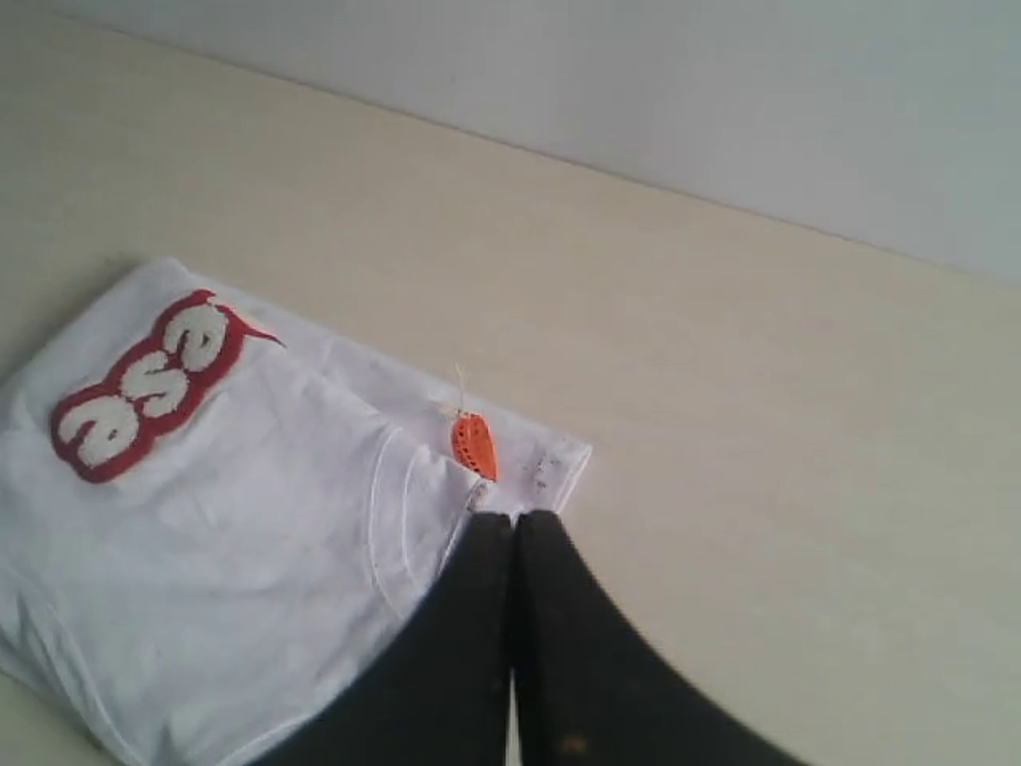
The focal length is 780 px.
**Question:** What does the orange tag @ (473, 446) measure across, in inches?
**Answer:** Maybe 0.9 inches.

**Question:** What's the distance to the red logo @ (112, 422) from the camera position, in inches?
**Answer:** 16.7 inches, roughly.

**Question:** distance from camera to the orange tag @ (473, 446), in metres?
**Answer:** Looks like 0.426 metres.

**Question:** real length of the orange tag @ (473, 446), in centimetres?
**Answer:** I'd guess 3.5 centimetres.

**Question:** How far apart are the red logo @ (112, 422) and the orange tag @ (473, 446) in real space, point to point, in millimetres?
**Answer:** Around 194 millimetres.

